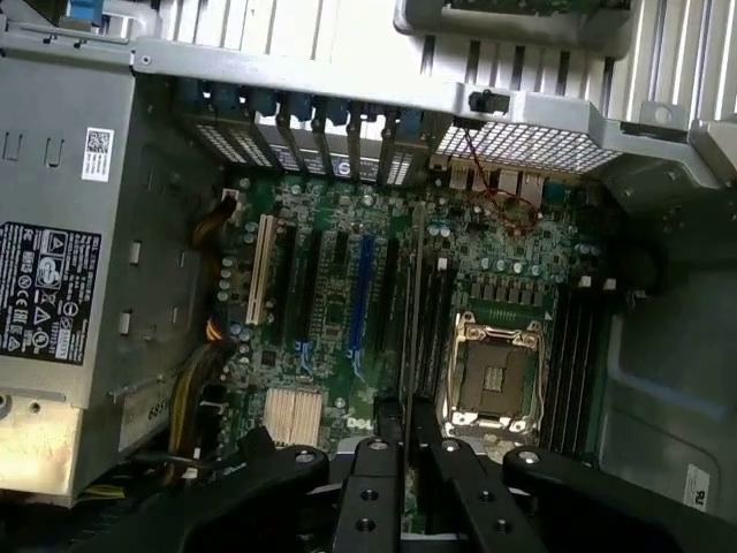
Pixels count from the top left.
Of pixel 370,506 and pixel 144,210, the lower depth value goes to pixel 370,506.
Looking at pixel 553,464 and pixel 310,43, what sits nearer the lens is pixel 553,464.
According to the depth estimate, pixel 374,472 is 98 mm from the camera.
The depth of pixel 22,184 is 216 mm.
